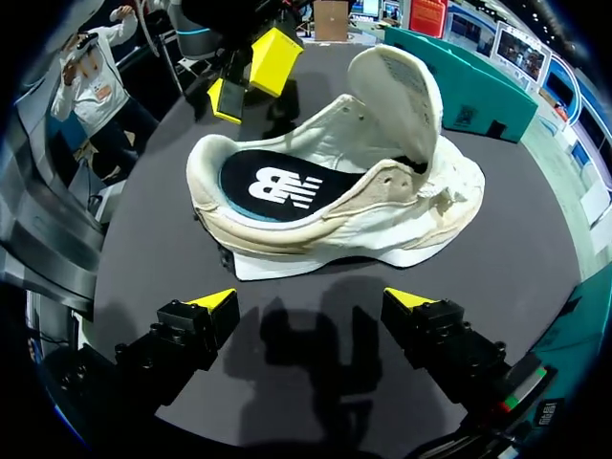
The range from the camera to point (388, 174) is 3.7 inches.
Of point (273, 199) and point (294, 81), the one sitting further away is point (294, 81).
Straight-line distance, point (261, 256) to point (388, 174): 4.3 inches.
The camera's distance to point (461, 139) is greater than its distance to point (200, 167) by 6.9 inches.
